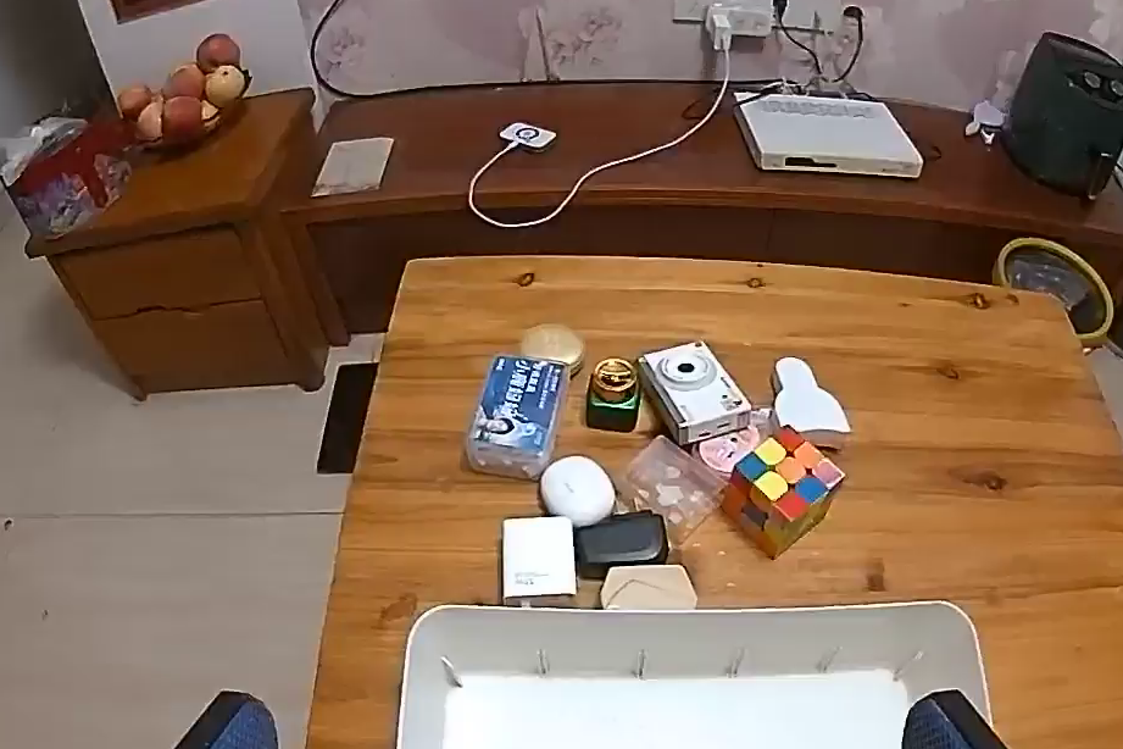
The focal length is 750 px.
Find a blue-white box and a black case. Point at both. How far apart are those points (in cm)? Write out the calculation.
Blue-white box: pixel (511, 414), depth ≈ 50.8 cm
Black case: pixel (621, 542), depth ≈ 46.7 cm
Gap in the image plane ≈ 11.1 cm
Depth gap = 50.8 - 46.7 = 4.1 cm
Distance = √(gap in the image plane² + depth gap²) = √(11.1² + 4.1²) = 11.8 cm
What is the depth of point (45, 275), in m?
1.639
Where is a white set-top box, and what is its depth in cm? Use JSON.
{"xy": [828, 136], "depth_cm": 119.0}
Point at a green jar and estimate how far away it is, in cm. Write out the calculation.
Pixel: (612, 392)
Edge pixels: (612, 432), (616, 358)
Apparent span = √((616 - 612)² + (432 - 358)²) = 74 px
Physical span ≈ 5.3 cm
Distance = focal length × physical span / apparent span = 750 × 5.3 / 74 = 53.7 cm
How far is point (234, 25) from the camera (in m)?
1.092
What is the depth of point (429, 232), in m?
1.228
